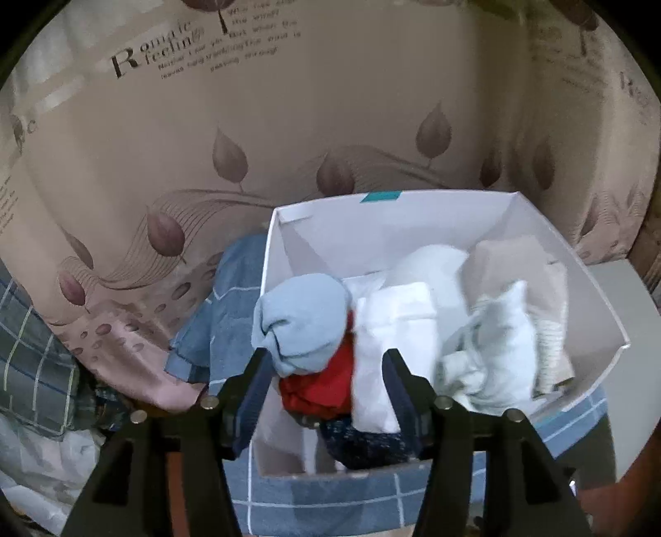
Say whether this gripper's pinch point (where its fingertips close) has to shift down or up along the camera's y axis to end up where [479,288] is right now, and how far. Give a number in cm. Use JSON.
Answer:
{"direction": "up", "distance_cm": 3.3}

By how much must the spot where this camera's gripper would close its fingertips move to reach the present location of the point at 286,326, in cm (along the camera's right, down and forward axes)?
(-2.2, -1.3, 0.5)

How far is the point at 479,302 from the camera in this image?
15.6 cm

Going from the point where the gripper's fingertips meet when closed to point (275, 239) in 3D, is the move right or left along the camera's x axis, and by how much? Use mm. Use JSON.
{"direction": "left", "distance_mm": 47}

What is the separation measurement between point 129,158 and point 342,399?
39.4 cm

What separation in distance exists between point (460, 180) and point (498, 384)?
0.370 m

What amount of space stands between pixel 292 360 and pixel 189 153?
32.2 centimetres

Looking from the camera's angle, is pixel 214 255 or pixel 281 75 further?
pixel 214 255

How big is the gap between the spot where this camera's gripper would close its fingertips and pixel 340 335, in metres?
0.020

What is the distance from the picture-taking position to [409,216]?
0.832ft

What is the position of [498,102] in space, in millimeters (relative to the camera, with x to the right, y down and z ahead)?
(248, -268, 230)

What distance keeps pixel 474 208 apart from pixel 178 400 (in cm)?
64.6

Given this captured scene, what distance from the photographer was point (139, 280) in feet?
1.111

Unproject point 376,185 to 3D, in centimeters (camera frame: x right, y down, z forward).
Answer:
(7.8, -15.9, 37.4)

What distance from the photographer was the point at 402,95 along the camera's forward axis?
0.800 feet

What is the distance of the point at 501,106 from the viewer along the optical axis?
0.236 m

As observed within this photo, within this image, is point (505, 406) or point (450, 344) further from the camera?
point (450, 344)

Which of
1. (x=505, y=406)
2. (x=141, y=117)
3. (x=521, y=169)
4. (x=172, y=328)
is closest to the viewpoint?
(x=505, y=406)

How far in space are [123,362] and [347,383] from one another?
56.6 cm

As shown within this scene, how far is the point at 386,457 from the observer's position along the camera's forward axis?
0.133m

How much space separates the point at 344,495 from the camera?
15.6 cm

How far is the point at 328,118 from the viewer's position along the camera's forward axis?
27.7 centimetres

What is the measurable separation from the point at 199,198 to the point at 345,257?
0.816 ft

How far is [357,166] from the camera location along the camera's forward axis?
345 mm

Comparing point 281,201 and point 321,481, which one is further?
point 281,201

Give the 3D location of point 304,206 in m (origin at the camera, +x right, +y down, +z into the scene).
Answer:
(-0.023, -0.079, 0.240)

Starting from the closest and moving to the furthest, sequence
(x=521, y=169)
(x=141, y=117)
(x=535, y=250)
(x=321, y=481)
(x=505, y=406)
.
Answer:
(x=505, y=406), (x=535, y=250), (x=321, y=481), (x=141, y=117), (x=521, y=169)
